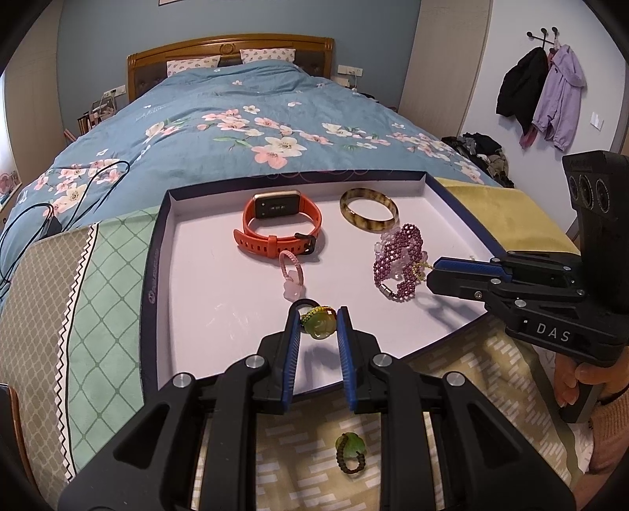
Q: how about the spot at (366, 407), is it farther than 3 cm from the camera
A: Yes.
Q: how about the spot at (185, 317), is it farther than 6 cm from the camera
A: Yes.
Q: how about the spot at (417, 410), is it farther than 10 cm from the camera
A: No.
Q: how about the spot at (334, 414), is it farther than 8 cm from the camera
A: Yes.
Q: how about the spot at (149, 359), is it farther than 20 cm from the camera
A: No.
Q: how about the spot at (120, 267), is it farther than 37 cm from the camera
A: No.
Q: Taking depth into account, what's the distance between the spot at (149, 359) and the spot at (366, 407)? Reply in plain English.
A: From the spot at (149, 359) to the spot at (366, 407) it is 10.7 cm.
